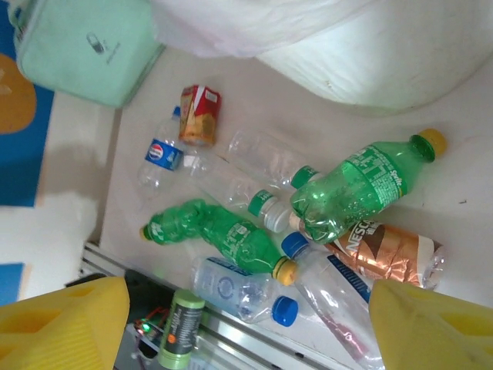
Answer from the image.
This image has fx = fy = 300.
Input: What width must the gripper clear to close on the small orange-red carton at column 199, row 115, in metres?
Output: 0.060 m.
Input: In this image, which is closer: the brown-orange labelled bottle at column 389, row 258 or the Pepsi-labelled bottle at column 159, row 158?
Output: The brown-orange labelled bottle.
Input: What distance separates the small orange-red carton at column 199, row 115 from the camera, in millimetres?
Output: 481 mm.
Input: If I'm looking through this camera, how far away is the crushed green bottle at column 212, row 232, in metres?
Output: 0.418 m.
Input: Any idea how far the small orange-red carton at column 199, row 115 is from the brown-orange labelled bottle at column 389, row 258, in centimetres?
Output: 34.1 cm.
